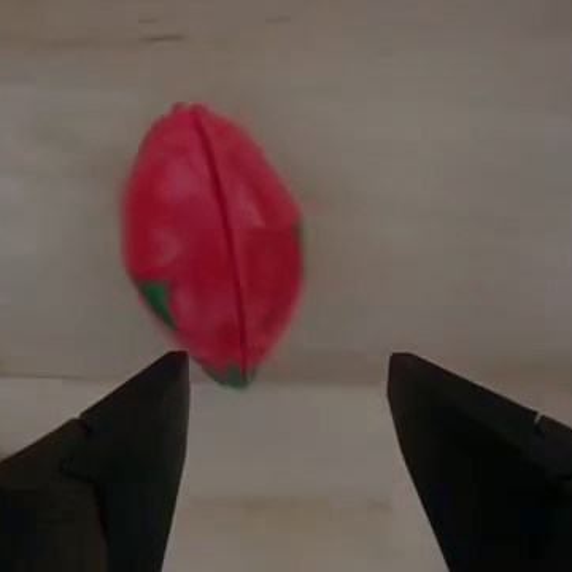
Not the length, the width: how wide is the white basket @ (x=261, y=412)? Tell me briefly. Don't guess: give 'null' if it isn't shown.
null
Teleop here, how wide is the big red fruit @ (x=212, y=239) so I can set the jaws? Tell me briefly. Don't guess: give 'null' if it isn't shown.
About 57 millimetres, judging by the image.
